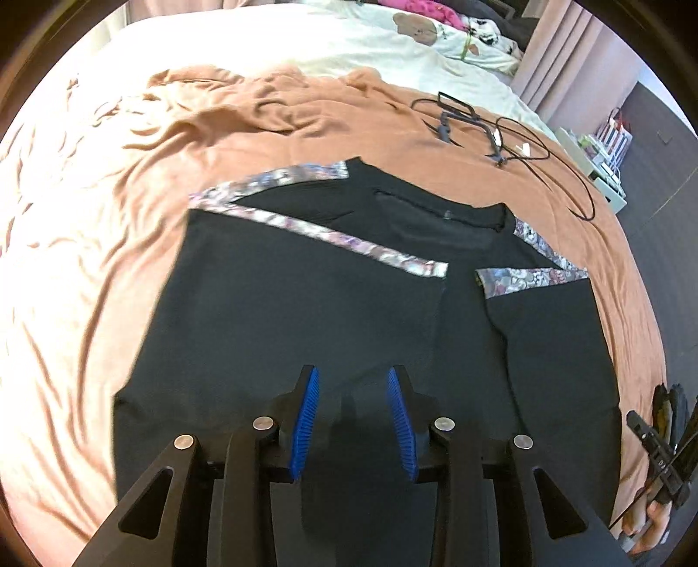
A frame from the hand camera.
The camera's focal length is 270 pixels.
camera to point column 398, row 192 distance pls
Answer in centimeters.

It's 25.1 centimeters away.

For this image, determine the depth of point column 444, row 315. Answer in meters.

Its depth is about 0.220 meters.

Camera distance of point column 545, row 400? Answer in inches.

I'd estimate 8.0 inches.

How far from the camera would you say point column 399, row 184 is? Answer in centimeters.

Close to 25.3 centimeters.

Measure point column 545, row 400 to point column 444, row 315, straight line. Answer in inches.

Roughly 5.7 inches in a straight line.

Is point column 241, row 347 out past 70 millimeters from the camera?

Yes.

